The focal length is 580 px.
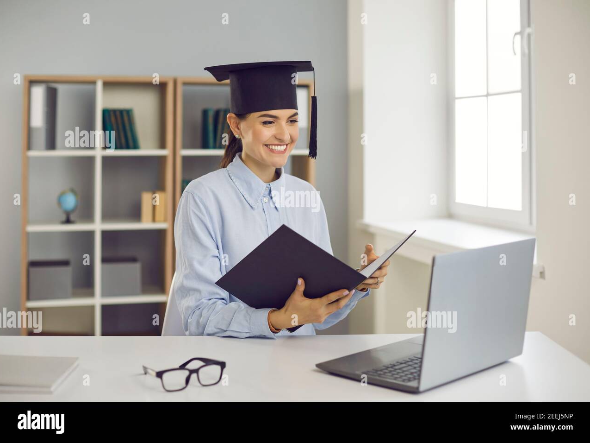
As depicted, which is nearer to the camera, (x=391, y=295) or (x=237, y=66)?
(x=237, y=66)

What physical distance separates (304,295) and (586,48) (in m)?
1.24

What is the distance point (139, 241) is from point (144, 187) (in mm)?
323

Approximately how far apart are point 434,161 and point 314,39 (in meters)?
1.10

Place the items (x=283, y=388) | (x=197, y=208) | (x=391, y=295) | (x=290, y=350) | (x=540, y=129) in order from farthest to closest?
(x=391, y=295) > (x=540, y=129) > (x=197, y=208) > (x=290, y=350) > (x=283, y=388)

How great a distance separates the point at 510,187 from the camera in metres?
2.78

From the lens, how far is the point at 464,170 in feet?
10.6

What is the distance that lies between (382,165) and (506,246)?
7.56ft

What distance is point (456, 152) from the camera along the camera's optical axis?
3.31m

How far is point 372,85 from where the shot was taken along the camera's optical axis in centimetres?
335

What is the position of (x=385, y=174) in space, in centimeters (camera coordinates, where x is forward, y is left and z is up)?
(339, -53, 27)

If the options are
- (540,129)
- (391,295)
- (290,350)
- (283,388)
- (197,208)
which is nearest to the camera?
(283,388)

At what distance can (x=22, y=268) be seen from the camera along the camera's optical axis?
309cm

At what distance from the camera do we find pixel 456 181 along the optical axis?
331cm

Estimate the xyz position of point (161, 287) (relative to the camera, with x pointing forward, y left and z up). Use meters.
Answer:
(3.44, 0.78, -0.39)

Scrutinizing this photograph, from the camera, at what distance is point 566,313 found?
1.91 m

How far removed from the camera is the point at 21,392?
1019mm

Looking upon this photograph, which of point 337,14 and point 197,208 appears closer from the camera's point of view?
point 197,208

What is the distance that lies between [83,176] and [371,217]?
1.71 metres

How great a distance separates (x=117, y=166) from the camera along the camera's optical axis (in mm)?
3475

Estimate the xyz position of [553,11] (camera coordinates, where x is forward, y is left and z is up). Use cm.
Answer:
(198, -87, 71)

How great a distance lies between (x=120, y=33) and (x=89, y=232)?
1.19m
